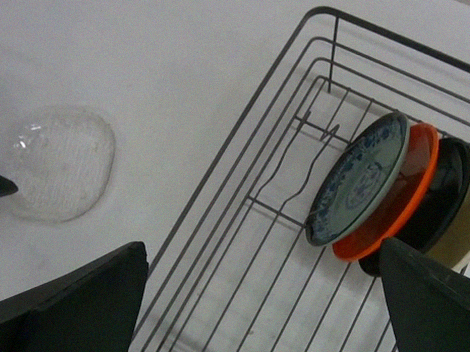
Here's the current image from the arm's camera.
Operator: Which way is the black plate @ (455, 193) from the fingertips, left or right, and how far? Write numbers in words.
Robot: Right by fifteen centimetres
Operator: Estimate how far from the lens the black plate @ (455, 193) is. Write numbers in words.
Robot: Thirty-two centimetres
